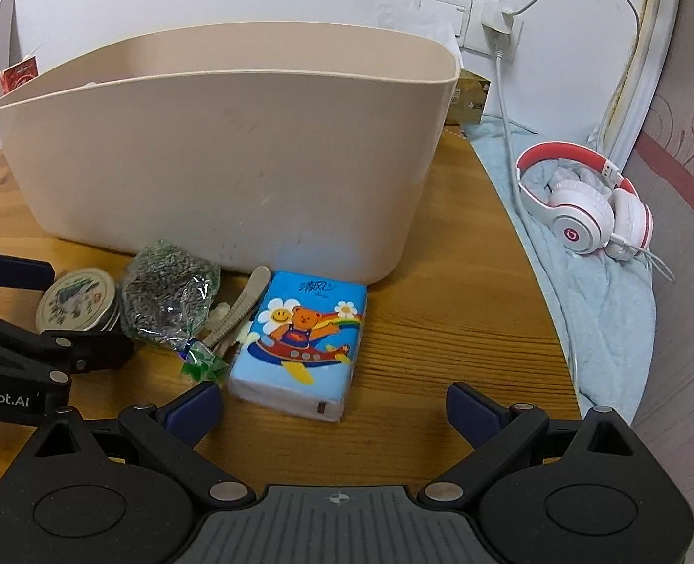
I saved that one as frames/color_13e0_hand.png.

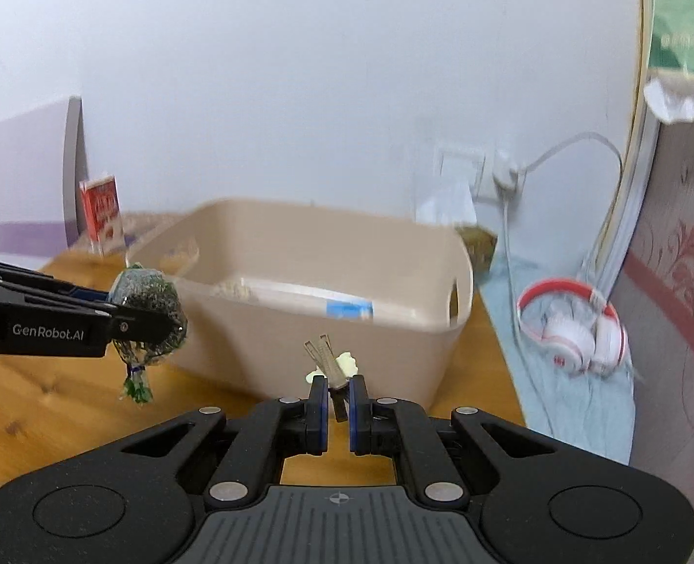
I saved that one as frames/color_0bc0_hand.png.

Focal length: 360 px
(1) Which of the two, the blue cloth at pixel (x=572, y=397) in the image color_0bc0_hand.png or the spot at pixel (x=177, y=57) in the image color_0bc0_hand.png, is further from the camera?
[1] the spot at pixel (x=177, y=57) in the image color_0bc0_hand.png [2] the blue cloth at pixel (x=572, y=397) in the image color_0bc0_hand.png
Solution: 1
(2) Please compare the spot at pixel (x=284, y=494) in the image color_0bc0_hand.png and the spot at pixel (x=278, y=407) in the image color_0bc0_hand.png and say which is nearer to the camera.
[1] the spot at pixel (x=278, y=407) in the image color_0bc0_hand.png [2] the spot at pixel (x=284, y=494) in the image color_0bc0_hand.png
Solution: 2
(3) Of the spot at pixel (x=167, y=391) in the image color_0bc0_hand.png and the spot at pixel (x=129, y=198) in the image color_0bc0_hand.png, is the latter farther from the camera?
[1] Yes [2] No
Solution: 1
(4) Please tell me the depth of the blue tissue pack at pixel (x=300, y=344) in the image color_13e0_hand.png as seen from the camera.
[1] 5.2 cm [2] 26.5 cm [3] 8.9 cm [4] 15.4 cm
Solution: 4
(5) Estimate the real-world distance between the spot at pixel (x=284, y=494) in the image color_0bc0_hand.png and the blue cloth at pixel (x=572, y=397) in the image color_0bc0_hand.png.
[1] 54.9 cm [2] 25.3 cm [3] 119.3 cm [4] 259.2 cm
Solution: 1
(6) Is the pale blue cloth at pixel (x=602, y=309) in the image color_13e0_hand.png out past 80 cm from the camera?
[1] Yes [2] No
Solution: 2
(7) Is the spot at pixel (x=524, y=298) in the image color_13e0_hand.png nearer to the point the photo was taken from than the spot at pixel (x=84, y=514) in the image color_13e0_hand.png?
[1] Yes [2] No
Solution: 2
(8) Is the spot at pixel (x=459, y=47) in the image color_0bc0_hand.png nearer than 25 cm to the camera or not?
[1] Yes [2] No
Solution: 2
